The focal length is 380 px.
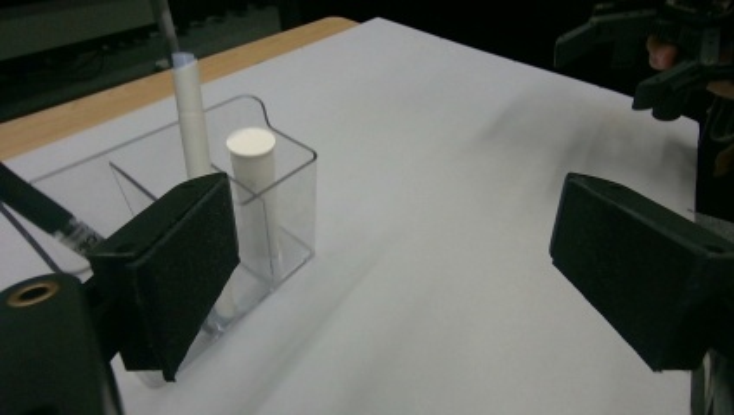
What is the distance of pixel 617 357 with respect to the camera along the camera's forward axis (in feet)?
0.771

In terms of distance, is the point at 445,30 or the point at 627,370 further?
the point at 445,30

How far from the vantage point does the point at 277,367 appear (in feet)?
0.698

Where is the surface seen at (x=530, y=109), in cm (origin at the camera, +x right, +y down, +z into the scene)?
(20.0, -12.0, 45.7)

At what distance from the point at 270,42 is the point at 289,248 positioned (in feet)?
1.541

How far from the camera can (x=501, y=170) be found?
36.6cm

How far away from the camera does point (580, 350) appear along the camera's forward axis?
9.29 inches

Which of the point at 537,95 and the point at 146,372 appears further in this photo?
the point at 537,95

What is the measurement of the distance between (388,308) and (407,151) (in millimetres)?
180

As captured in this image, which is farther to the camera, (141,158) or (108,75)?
(108,75)

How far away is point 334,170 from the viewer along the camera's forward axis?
34.5cm

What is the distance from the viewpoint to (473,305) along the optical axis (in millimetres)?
253

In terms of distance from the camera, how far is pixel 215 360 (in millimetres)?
212

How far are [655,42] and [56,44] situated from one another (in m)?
1.855

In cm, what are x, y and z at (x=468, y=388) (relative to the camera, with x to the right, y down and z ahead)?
(5.8, 10.3, 21.4)

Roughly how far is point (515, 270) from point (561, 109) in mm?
282

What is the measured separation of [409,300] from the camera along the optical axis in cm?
25.2
